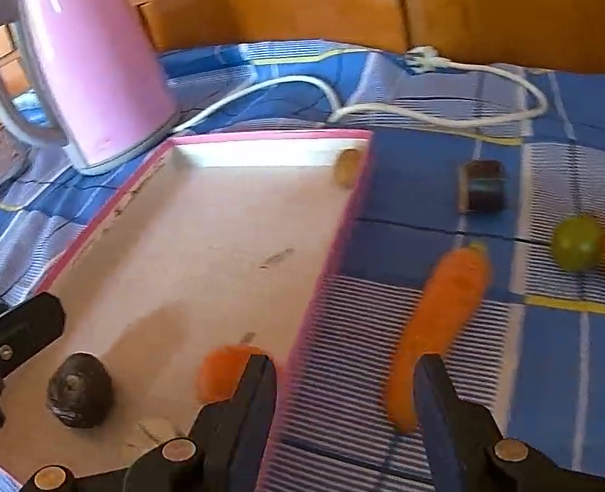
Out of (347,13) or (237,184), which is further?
(347,13)

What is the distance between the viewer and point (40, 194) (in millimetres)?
467

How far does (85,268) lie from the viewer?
290 millimetres

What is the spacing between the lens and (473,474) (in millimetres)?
70

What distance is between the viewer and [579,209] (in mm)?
249

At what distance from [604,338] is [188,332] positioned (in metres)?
0.225

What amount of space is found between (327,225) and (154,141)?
258 mm

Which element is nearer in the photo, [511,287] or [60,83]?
[511,287]

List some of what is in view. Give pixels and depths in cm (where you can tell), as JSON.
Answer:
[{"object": "carrot", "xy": [437, 321], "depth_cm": 19.2}, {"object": "pink-rimmed tray", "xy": [210, 242], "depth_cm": 30.2}, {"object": "orange fruit", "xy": [224, 369], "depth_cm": 17.9}, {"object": "small brown fruit", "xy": [348, 166]}, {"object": "pink kettle", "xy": [73, 62], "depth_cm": 37.2}, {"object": "dark round fruit", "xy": [78, 387], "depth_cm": 20.1}]

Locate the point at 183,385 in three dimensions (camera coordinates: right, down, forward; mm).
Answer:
(-63, 72, 217)

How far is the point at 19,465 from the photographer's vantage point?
0.627 feet

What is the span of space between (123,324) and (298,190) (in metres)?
0.156

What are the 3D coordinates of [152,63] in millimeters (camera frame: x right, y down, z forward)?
(-167, -197, 435)

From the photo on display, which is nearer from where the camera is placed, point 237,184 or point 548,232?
point 548,232

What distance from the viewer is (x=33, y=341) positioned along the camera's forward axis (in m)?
0.136

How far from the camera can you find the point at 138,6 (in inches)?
21.89

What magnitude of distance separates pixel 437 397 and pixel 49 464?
0.211 m

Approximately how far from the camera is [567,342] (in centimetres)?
18.6
